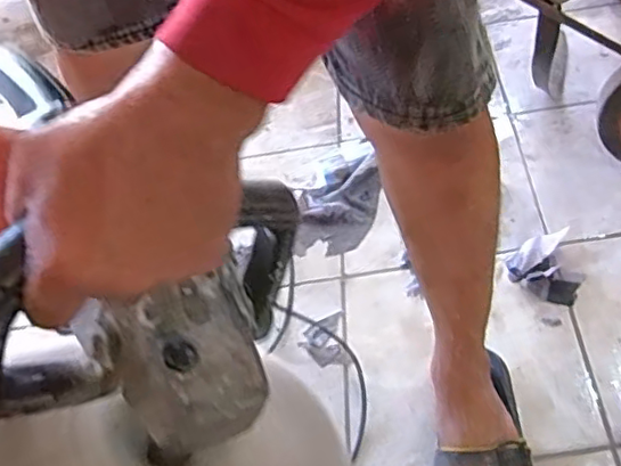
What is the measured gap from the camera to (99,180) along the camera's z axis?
31.5 cm

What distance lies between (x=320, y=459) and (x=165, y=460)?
103 mm

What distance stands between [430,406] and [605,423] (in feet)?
0.67

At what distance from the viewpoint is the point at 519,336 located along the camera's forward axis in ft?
2.71

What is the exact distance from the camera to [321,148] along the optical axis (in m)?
1.17

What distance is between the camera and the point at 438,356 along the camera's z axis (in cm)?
69.5

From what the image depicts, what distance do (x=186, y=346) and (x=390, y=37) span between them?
0.735ft

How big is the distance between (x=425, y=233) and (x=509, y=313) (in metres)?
0.34

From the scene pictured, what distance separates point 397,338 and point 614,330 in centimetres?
27.7

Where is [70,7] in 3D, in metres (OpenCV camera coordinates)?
(-0.225, -0.218, 0.691)

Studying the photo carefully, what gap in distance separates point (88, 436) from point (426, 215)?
11.38 inches

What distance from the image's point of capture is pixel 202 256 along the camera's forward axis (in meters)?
0.34

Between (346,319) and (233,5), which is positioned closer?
(233,5)

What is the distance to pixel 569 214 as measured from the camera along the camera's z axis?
0.94 metres

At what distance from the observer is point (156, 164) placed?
0.31 meters

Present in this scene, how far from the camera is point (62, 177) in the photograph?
319 millimetres

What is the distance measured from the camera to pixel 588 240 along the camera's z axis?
2.901ft

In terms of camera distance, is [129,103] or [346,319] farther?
[346,319]

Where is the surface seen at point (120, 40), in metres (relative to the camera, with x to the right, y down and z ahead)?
(-0.188, -0.197, 0.725)

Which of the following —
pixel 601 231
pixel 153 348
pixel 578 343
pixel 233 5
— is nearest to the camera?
pixel 233 5

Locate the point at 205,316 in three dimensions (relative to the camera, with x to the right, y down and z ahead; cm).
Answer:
(-6.1, 5.0, 42.8)

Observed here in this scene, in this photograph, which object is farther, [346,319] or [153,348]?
[346,319]

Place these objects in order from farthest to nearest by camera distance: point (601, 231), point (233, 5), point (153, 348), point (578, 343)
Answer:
1. point (601, 231)
2. point (578, 343)
3. point (153, 348)
4. point (233, 5)
